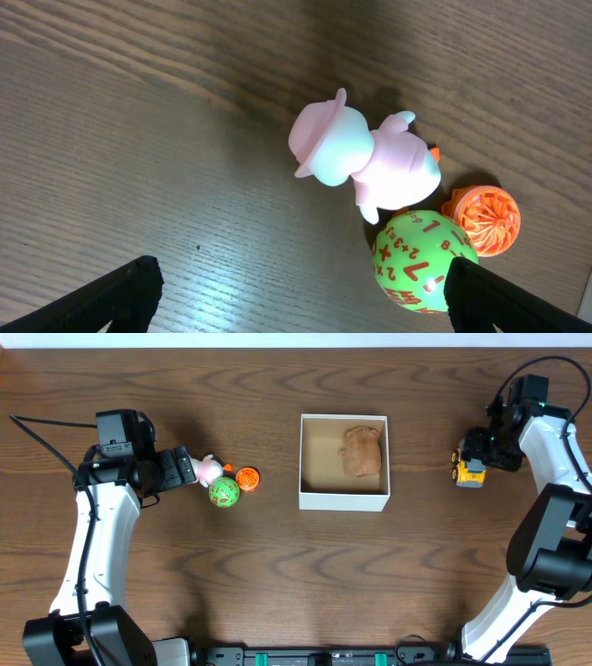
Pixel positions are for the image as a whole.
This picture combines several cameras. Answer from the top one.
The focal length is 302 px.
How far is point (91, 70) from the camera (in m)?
0.21
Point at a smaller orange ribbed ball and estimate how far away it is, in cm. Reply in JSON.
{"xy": [486, 218], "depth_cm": 21.4}
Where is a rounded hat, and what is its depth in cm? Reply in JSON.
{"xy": [312, 128], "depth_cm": 18.4}
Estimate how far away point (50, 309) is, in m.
0.06
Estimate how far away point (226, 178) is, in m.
0.22
